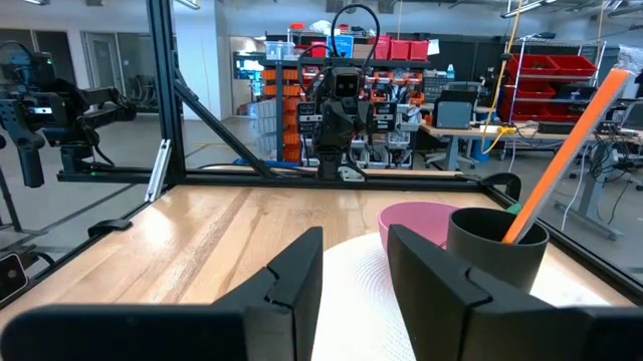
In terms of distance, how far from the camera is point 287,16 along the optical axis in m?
4.668

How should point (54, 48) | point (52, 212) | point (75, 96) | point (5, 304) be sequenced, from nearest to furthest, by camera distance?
point (5, 304) < point (75, 96) < point (52, 212) < point (54, 48)

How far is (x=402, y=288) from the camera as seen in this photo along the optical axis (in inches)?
3.58

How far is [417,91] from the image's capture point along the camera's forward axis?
231.2 centimetres

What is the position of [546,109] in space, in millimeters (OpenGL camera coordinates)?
(2618, 851, -3770)

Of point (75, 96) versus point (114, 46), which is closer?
point (75, 96)

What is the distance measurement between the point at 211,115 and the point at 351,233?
0.414 metres

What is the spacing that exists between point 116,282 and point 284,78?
2.436 m

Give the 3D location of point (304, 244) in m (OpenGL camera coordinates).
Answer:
(-0.005, -0.017, -0.088)

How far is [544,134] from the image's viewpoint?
2262 millimetres

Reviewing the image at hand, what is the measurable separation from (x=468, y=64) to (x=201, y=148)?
3.384m

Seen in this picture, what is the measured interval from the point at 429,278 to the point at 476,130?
244.9cm

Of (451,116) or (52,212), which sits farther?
(52,212)

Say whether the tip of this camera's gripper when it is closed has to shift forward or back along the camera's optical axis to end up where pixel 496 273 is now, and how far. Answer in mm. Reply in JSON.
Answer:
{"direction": "forward", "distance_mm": 151}

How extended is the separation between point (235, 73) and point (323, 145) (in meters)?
4.624

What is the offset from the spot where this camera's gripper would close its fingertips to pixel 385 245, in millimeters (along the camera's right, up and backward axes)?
(73, -67, -327)

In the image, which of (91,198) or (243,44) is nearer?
(91,198)

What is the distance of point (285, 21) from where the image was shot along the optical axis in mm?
4684

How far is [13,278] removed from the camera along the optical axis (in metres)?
0.368

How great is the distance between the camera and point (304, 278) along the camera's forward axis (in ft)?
0.223

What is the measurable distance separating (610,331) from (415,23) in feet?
16.108

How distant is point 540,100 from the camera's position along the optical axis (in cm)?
372.8

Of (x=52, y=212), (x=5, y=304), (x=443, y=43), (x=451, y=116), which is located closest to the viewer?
(x=5, y=304)

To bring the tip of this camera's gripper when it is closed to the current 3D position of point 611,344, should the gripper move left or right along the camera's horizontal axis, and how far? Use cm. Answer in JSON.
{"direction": "right", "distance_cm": 2.1}

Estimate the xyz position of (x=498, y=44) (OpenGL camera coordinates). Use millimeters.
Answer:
(2143, 1681, -3920)

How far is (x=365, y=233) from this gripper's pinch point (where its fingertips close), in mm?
454

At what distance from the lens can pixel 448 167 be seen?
2811mm
